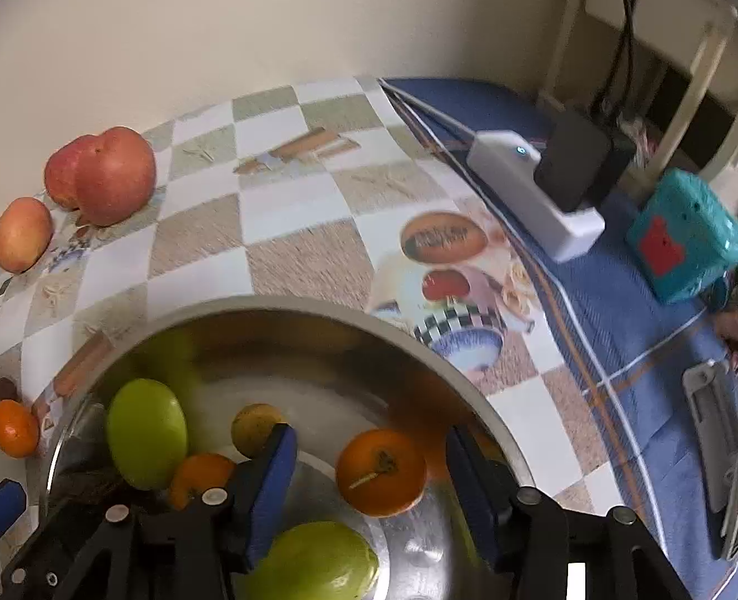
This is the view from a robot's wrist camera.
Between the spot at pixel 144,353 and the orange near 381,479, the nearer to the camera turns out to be the orange near 381,479.
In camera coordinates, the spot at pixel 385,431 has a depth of 12.7cm.
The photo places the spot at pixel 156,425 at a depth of 11.6cm.
